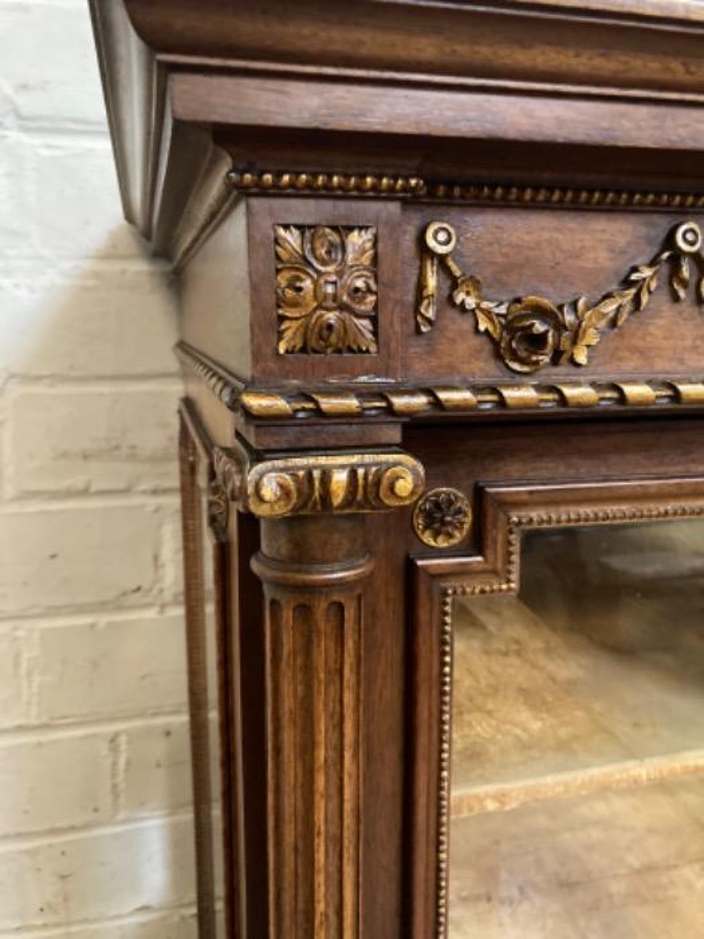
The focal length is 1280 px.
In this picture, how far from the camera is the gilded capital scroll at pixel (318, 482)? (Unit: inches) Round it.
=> around 27 in
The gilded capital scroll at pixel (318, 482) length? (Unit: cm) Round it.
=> around 11 cm
